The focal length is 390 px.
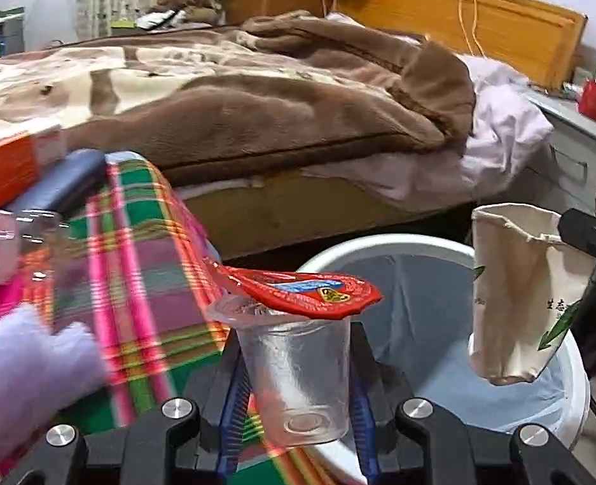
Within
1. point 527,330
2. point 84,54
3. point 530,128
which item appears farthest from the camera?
point 84,54

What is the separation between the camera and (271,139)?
0.65m

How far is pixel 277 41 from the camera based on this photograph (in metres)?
1.27

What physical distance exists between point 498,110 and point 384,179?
0.979 feet

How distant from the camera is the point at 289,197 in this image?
69.9cm

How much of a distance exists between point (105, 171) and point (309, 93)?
444 mm

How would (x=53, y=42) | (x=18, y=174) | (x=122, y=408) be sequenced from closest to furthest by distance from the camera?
(x=122, y=408) → (x=18, y=174) → (x=53, y=42)

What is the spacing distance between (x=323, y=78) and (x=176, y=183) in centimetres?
54.6

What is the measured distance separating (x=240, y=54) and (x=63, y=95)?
691 mm

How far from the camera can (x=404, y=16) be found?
4.727ft

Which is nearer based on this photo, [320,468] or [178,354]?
[320,468]

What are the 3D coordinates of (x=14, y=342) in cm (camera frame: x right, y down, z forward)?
(-14.0, 5.0, 15.2)

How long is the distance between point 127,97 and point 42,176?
1.771 ft

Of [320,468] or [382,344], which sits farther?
[382,344]

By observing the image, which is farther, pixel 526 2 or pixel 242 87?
pixel 526 2

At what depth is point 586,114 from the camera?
2.033ft

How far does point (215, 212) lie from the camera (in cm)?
65.2

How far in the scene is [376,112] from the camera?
2.209 feet

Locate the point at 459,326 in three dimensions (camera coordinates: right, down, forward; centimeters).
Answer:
(15.5, 8.1, 34.8)

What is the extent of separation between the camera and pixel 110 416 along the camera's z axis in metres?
0.19

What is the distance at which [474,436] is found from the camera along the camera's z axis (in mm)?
70

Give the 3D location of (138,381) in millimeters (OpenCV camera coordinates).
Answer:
(-94, 83, 209)

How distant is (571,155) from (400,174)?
15.01 inches
